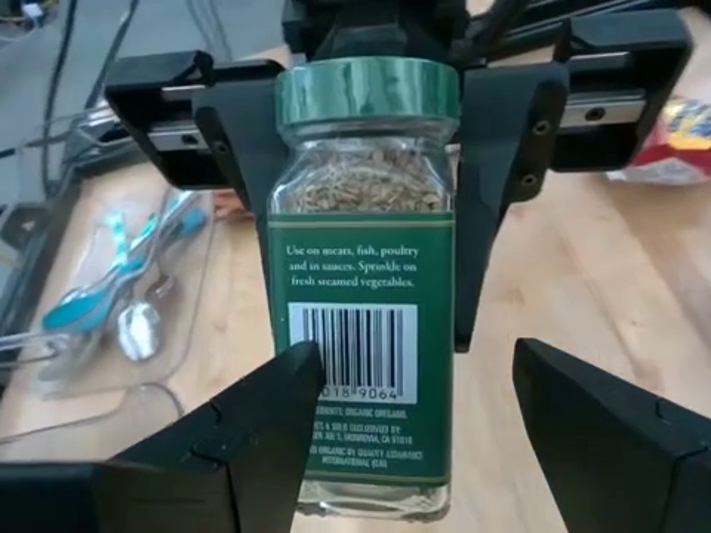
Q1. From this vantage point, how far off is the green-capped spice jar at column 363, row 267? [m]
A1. 0.11

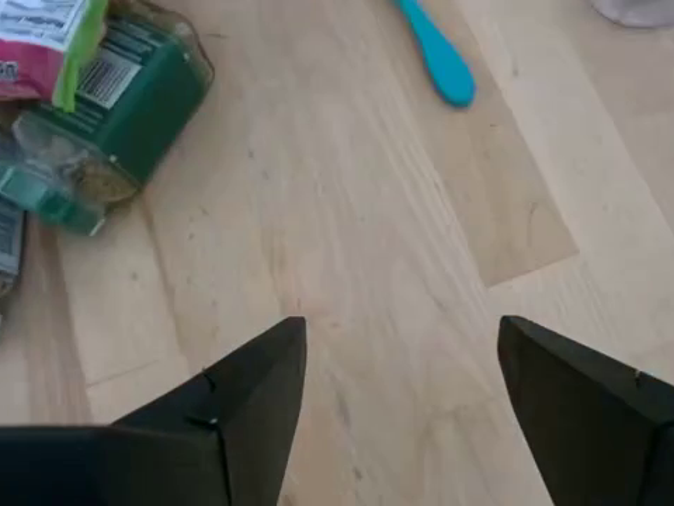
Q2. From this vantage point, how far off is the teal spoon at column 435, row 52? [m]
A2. 0.23

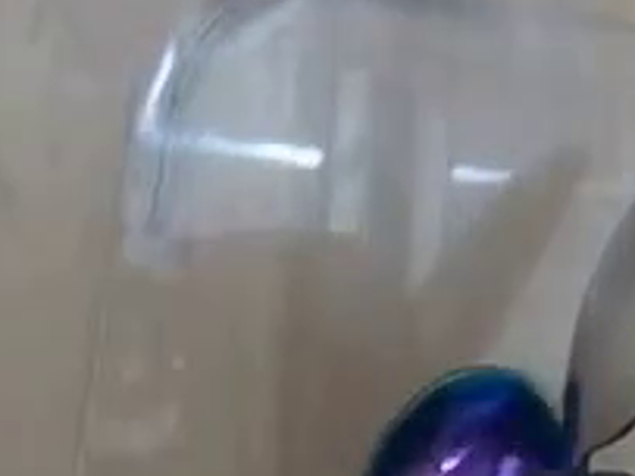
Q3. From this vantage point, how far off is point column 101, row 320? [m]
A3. 0.14

